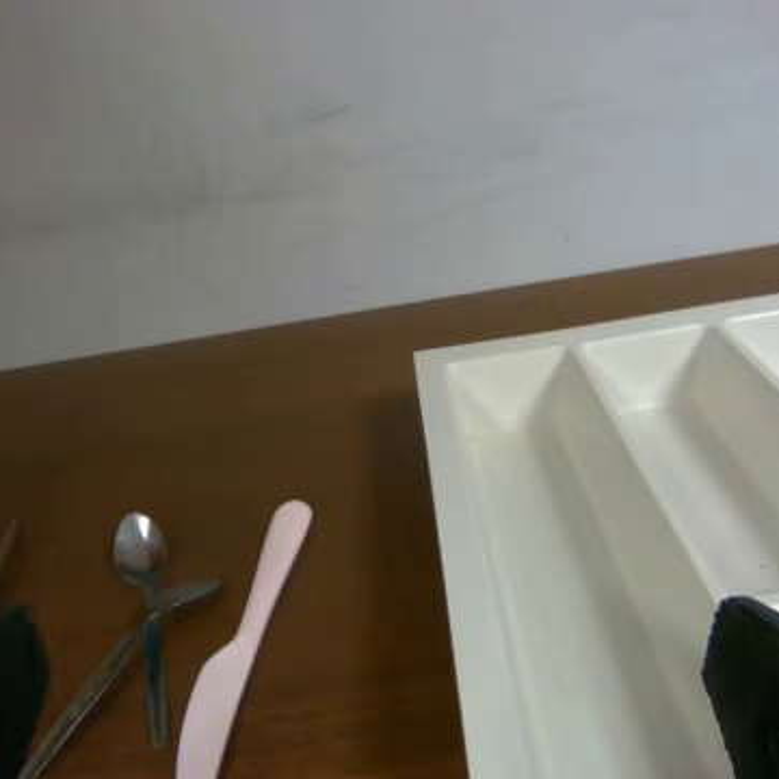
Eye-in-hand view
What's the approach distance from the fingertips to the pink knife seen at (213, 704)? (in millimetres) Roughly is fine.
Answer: about 137 millimetres
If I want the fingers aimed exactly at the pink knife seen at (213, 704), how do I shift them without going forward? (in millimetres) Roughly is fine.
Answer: 71 millimetres to the left / 177 millimetres down
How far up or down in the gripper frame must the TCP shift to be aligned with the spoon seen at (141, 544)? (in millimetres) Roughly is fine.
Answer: 162 millimetres down
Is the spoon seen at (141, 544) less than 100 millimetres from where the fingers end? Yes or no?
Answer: no
